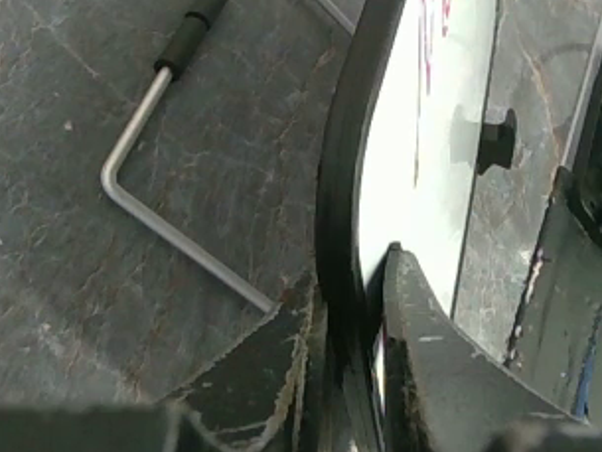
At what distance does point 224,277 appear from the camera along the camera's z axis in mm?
272

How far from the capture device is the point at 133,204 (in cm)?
25.4

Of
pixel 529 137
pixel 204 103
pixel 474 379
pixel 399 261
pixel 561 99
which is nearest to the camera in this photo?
pixel 474 379

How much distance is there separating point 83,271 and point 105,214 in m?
0.020

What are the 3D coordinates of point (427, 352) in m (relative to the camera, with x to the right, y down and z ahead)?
(0.015, 0.015, 0.094)

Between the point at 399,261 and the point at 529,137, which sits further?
the point at 529,137

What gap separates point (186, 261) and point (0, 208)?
63 millimetres

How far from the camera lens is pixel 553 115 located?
1.636ft

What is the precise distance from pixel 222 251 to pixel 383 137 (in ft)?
0.523

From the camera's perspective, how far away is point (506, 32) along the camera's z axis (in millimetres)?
482

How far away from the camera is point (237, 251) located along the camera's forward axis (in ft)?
0.921

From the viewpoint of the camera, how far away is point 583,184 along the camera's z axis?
47.4cm

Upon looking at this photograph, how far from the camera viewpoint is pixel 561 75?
0.526m

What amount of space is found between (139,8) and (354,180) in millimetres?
195

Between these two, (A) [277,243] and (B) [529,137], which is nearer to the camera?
(A) [277,243]

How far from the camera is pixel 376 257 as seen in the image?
0.126m

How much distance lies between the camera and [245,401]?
81mm

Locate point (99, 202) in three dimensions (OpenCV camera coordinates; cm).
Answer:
(-6.3, -0.8, 24.8)

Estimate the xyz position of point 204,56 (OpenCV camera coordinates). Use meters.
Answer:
(-0.037, -0.065, 0.295)

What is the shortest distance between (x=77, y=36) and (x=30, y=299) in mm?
90

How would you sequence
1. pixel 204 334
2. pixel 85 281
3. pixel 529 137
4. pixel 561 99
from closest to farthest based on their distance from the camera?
1. pixel 85 281
2. pixel 204 334
3. pixel 529 137
4. pixel 561 99

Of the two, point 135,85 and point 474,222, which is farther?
point 474,222

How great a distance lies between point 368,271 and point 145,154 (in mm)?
160
